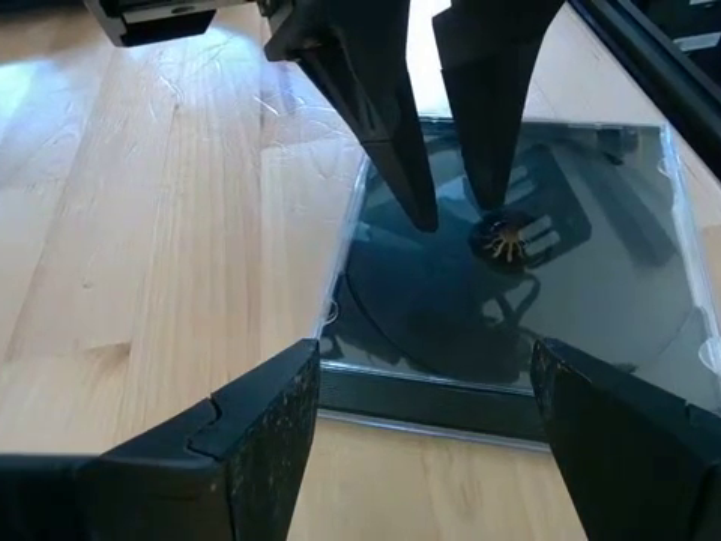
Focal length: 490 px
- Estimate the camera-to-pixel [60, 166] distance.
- About 246mm
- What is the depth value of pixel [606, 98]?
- About 235mm
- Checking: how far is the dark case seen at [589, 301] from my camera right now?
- About 167mm
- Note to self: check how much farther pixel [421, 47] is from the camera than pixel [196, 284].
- About 88mm
